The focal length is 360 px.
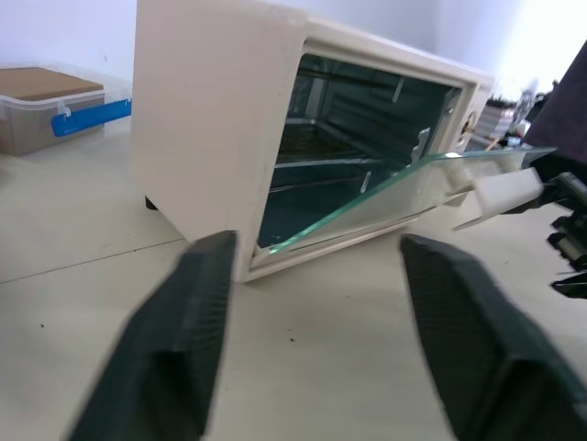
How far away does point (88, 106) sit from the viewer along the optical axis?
17.70 inches

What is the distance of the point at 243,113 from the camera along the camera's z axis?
0.220m

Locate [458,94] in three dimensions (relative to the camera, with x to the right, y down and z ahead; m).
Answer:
(0.166, -0.128, 0.361)

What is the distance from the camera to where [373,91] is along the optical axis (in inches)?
18.33

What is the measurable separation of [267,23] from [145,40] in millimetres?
164

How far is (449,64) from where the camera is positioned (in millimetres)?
280

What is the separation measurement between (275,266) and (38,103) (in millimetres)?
337

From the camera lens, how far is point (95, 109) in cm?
45.5

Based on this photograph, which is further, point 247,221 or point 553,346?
point 247,221

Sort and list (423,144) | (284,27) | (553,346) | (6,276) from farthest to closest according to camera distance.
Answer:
(423,144) > (6,276) > (284,27) > (553,346)

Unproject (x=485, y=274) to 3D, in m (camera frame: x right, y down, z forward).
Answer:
(0.040, 0.011, 0.074)

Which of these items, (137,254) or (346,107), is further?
(346,107)

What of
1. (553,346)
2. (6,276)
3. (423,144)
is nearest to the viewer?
(553,346)

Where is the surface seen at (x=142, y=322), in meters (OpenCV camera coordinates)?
(-0.028, 0.018, 0.066)

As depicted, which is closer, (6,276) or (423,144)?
(6,276)

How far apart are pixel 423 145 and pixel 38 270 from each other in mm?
393

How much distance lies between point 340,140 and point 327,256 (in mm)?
233

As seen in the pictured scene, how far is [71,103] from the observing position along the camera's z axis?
1.391ft

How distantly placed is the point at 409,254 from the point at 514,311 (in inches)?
1.32

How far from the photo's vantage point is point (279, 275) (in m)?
0.308

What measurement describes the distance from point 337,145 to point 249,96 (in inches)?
12.13

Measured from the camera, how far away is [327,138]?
520mm

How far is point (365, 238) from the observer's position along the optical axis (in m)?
0.342
